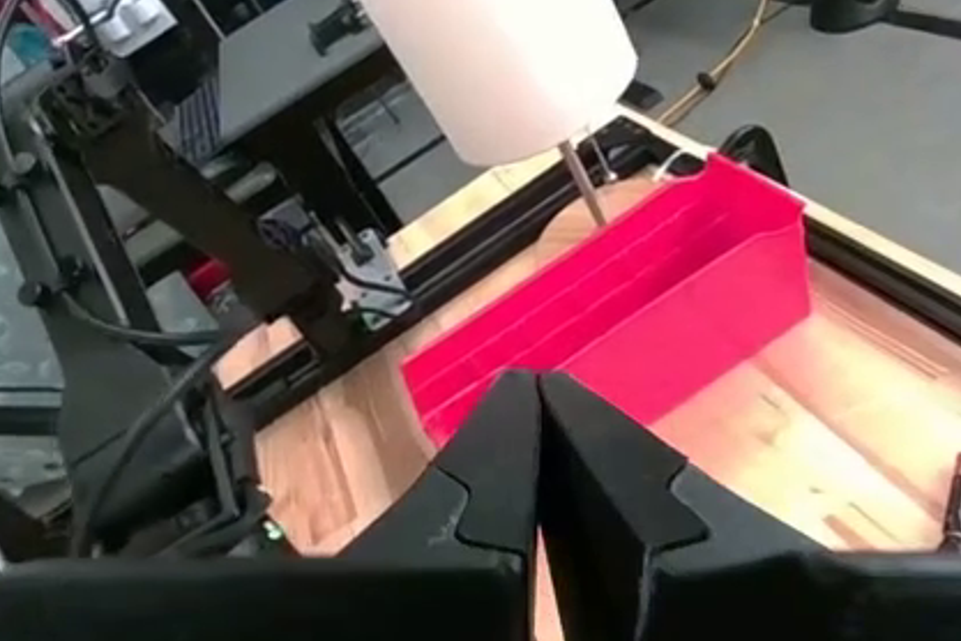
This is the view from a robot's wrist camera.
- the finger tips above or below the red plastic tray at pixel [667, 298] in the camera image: below
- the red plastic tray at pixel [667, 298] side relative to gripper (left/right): right
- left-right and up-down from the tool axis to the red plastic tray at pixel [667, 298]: right: 107 millimetres / down: 121 millimetres
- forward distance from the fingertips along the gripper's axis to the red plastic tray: 339 millimetres
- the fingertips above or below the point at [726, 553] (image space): above
